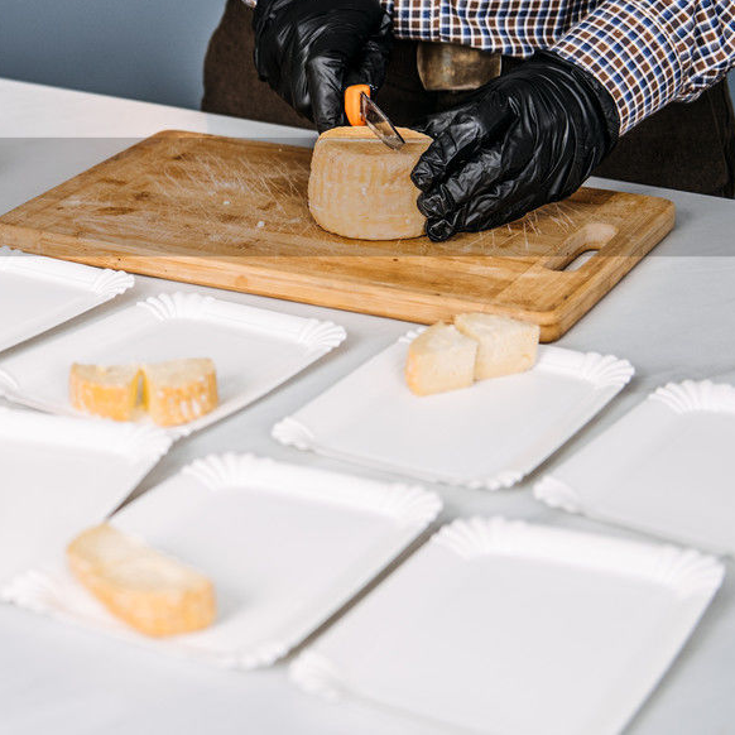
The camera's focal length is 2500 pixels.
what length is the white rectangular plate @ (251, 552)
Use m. 0.227 meters
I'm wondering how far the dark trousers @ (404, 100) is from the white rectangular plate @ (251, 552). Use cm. 80.2 centimeters
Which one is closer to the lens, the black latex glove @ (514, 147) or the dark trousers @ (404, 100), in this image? the black latex glove
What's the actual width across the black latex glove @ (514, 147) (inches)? 3.5 inches
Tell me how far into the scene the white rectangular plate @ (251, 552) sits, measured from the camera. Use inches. 50.5 inches
